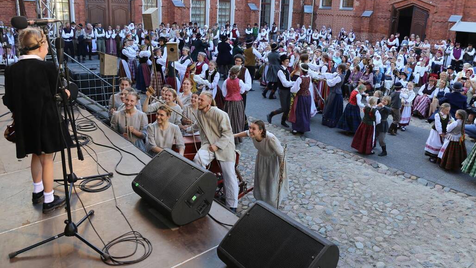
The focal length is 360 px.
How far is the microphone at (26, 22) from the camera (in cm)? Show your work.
Opposite edges: (10, 21), (60, 21)
True size parallel to the image plane ≈ 37.0 cm
Size in pixels = 60 - 10 = 50 px
Depth = focal length × true size / size in pixels = 360 × 37.0 / 50 = 266.4 cm
